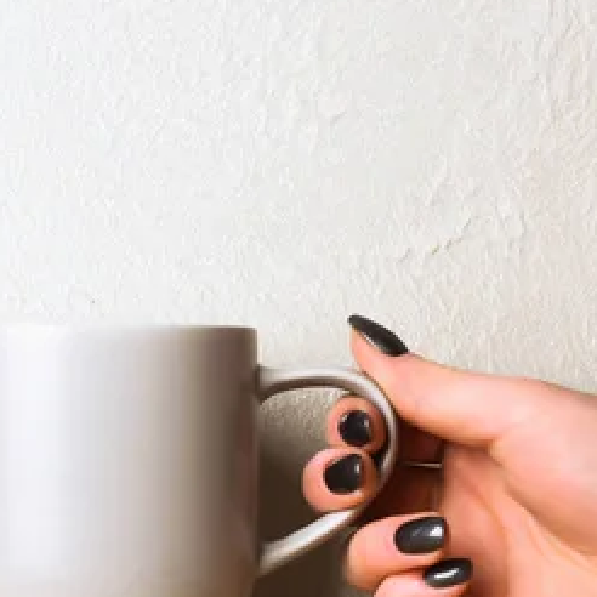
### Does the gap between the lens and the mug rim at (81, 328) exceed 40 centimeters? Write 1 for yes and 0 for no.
1

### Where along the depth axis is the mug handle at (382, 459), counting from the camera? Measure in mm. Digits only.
754

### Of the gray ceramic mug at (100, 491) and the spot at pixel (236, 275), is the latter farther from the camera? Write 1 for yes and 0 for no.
1

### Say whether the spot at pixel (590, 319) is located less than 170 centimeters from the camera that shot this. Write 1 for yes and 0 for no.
1

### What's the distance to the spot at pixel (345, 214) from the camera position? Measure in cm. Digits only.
81.9

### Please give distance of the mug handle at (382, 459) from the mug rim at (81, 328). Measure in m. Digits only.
0.098

